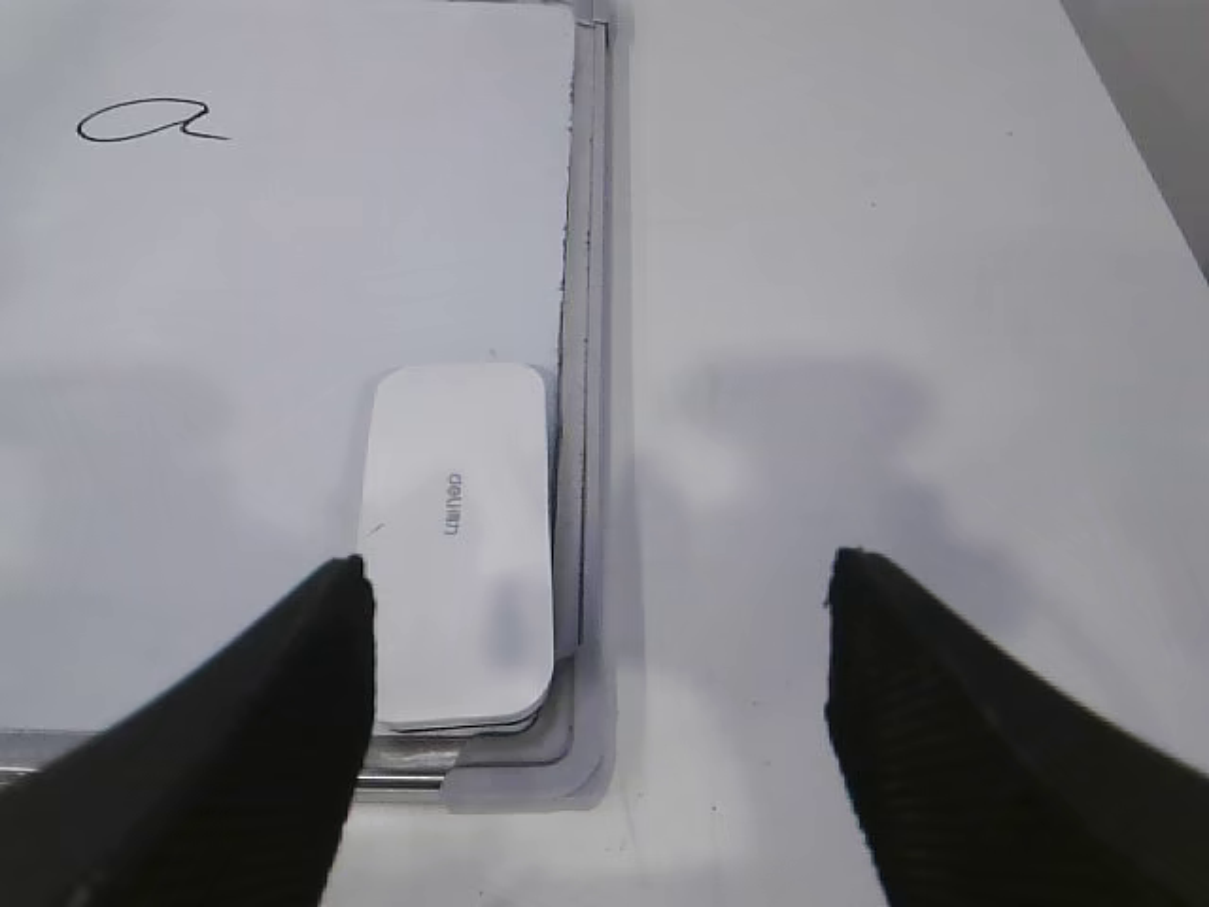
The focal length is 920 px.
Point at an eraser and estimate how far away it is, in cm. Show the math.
Location: (463, 543)
Endpoints: (357, 550), (550, 546)
Size in the image = sqrt((550 - 357)**2 + (550 - 546)**2) = 193 px
Actual size ~ 6.0 cm
Distance = focal length * actual size / size in the image = 920 * 6.0 / 193 = 28.6 cm
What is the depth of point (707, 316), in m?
0.406
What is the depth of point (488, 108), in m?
0.479
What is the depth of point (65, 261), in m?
0.410
